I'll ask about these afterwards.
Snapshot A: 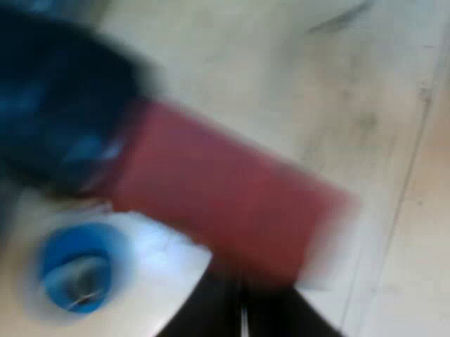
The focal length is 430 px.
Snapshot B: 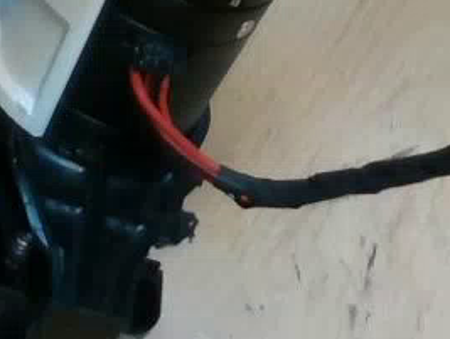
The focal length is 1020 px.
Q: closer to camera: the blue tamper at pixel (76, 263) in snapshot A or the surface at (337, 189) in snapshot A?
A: The blue tamper at pixel (76, 263) in snapshot A is closer to the camera.
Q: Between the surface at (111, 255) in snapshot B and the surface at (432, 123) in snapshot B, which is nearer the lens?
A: Should be the surface at (111, 255) in snapshot B.
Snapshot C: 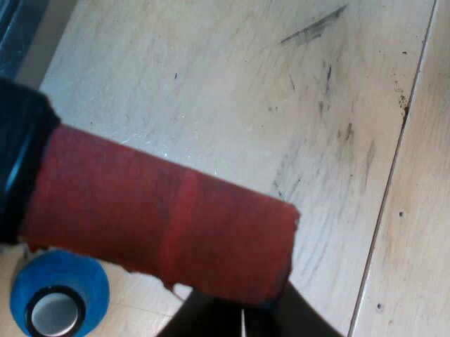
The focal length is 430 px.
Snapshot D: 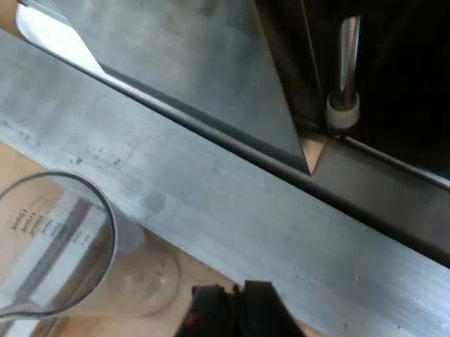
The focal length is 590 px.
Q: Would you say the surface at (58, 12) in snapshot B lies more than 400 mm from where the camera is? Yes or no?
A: no
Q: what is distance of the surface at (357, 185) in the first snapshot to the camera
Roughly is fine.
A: The depth is 318 mm.
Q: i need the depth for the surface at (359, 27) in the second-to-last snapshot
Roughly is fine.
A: That's 332 mm.
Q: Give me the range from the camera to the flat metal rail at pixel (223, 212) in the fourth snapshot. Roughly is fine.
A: Looks like 265 mm.
